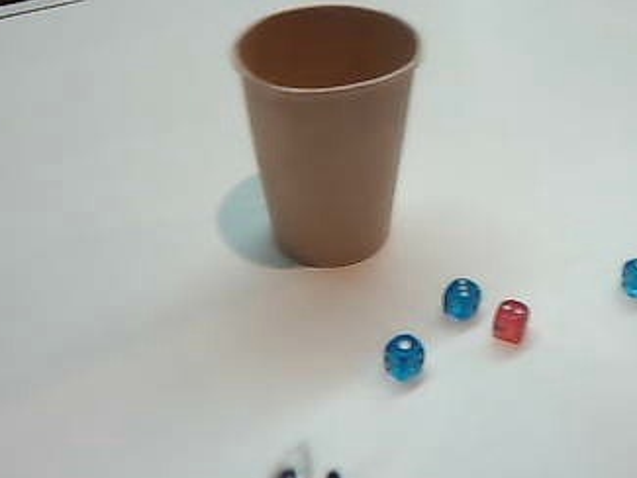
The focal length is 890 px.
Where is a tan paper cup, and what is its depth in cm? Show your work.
Position in the image: (326, 69)
Opposite edges: (326, 6), (326, 265)
Size in the image = 265 - 6 = 259 px
True size: about 11.0 cm
Depth = focal length * true size / size in the image = 890 * 11.0 / 259 = 37.8 cm
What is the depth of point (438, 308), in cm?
36.2
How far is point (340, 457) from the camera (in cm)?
30.2
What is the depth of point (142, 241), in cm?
39.4
